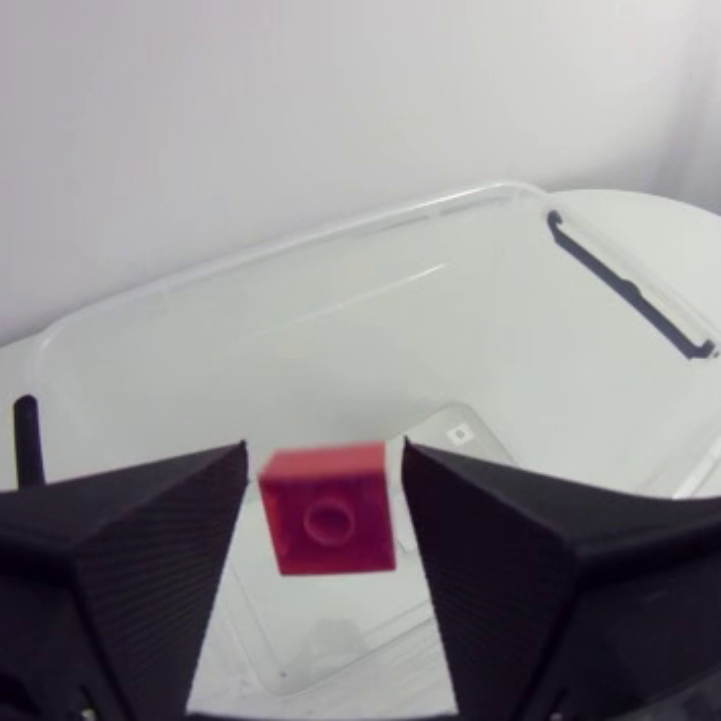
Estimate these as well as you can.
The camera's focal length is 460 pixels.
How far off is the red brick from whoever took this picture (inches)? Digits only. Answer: 3.7
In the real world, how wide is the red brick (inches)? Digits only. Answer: 1.0
